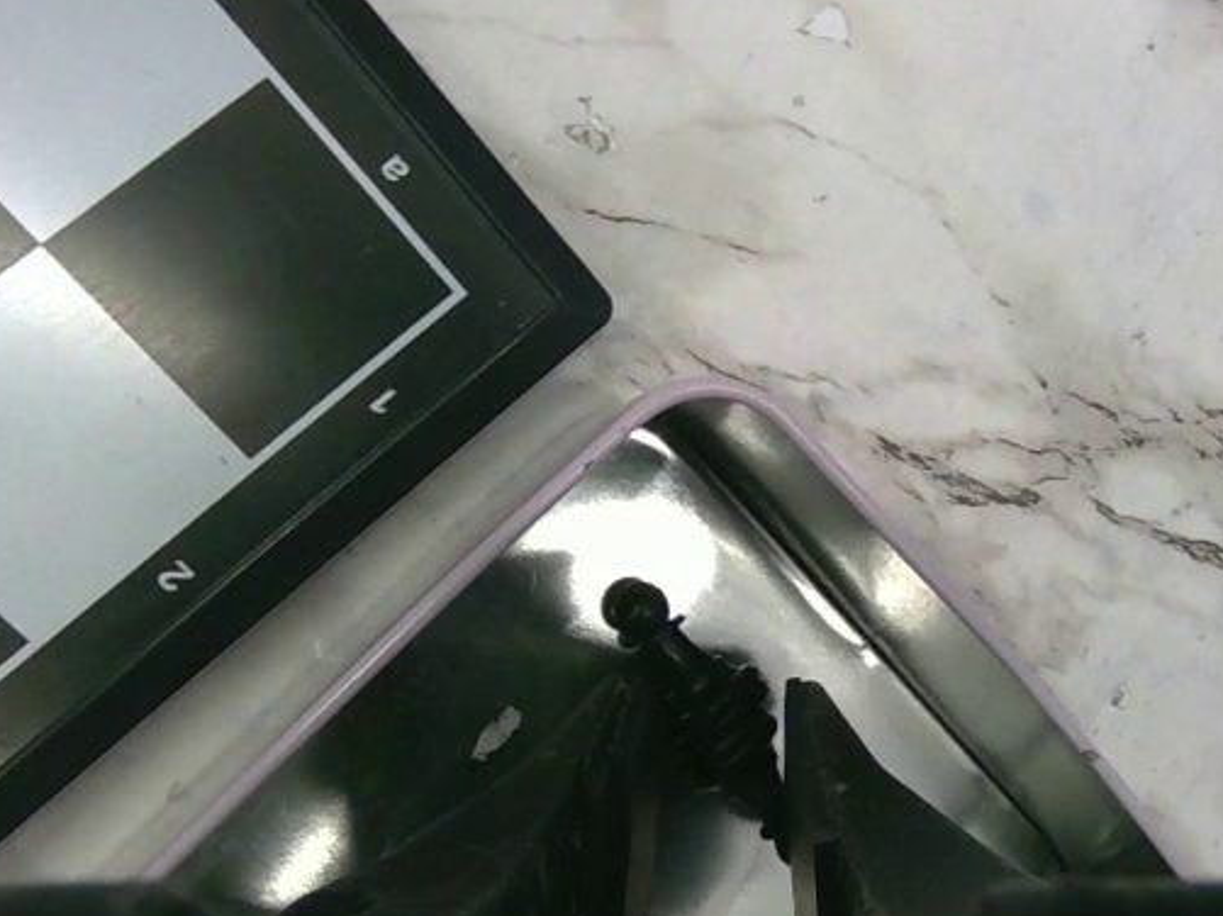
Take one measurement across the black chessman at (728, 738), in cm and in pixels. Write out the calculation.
True size ≈ 4.2 cm
Edge pixels: (652, 586), (776, 835)
Apparent size = √((776 − 652)² + (835 − 586)²) = 278 px
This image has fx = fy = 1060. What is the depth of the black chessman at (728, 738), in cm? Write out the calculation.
Distance from the camera = focal length × true size ÷ apparent size = 1060 × 4.2 ÷ 278 = 16.0 cm
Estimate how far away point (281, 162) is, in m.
0.123
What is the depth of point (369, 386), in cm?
12.8
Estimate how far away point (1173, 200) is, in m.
0.179
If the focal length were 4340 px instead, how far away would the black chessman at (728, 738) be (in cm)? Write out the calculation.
Distance from the camera = focal length × true size ÷ apparent size = 4340 × 4.2 ÷ 278 = 65.6 cm
